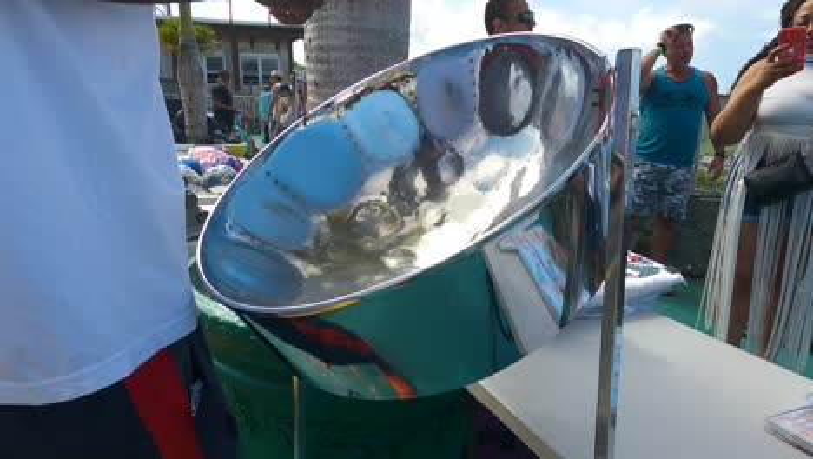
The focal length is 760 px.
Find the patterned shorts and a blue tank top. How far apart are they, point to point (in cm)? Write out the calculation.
Patterned shorts: pixel (660, 190), depth ≈ 484.3 cm
Blue tank top: pixel (671, 119), depth ≈ 471.3 cm
Gap in the image plane ≈ 43.4 cm
Depth gap = 484.3 − 471.3 = 13.0 cm
Total distance = √(gap in the image plane² + depth gap²) = √(43.4² + 13.0²) = 45.3 cm
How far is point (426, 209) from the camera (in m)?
2.735
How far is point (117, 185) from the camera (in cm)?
202.0
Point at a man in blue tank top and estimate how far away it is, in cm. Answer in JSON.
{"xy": [671, 134], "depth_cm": 474.5}
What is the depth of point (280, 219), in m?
2.592
